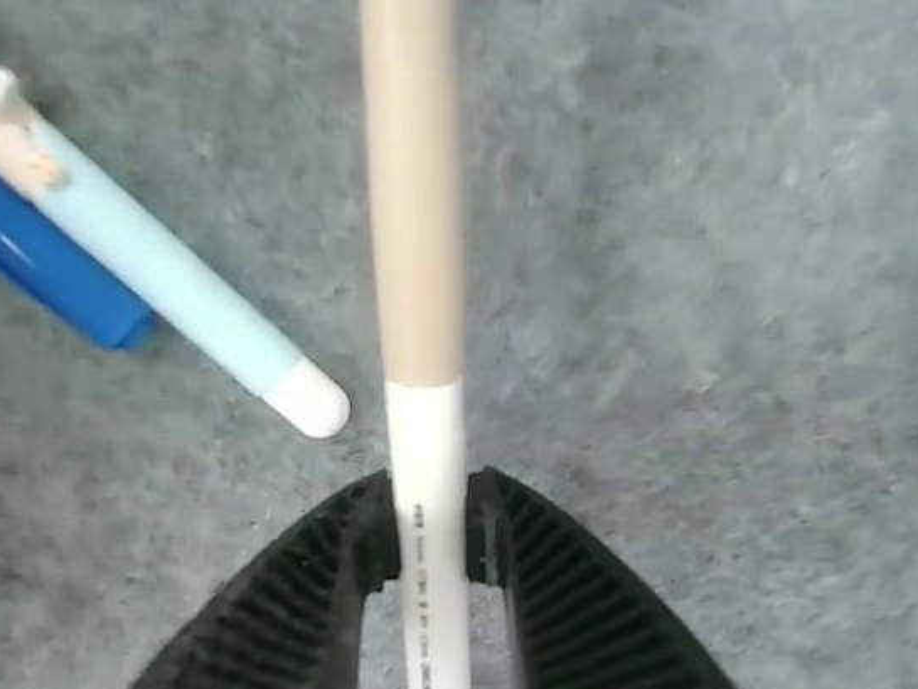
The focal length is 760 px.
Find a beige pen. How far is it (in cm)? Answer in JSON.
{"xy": [413, 253], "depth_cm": 10.3}
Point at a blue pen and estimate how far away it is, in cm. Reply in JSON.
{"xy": [56, 260], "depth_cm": 13.0}
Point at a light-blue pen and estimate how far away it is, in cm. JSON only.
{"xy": [176, 287], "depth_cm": 13.3}
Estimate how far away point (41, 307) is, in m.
0.141
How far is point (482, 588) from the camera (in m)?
0.167
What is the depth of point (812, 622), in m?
0.170
